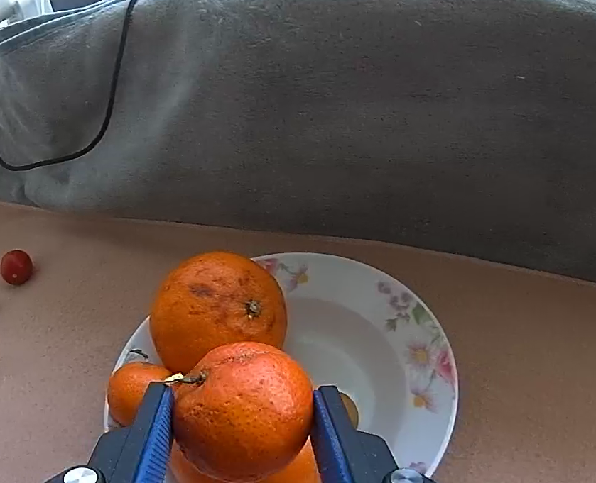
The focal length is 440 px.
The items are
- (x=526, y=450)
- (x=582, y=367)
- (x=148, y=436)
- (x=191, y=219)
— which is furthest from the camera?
(x=191, y=219)

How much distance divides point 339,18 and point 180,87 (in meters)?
0.107

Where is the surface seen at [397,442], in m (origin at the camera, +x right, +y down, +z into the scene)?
(0.048, 0.091, 0.183)

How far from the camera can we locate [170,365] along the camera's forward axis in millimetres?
202

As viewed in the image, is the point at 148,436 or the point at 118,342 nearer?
the point at 148,436

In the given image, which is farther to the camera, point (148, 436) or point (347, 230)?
point (347, 230)

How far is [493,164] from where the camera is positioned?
22.2cm

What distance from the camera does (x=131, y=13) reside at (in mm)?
243

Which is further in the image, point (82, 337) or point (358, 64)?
point (82, 337)

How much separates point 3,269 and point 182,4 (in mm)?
273

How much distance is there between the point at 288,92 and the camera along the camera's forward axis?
229mm

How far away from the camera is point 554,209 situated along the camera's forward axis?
22.6cm

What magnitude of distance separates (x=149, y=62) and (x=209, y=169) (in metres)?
0.083

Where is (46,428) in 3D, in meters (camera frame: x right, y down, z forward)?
(-0.154, 0.115, 0.220)

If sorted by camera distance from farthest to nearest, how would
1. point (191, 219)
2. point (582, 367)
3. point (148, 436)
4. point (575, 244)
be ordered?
point (191, 219) > point (575, 244) > point (582, 367) > point (148, 436)

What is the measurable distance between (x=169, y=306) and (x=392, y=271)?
5.65 inches

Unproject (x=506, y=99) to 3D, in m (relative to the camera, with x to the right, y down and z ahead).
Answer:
(0.107, -0.073, 0.197)

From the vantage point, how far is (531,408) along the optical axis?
0.200 m

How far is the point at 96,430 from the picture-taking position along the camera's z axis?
0.717ft

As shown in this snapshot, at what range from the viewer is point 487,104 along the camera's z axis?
0.663 feet

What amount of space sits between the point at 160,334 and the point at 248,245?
0.122m

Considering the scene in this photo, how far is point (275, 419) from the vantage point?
101 mm

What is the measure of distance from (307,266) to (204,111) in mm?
112
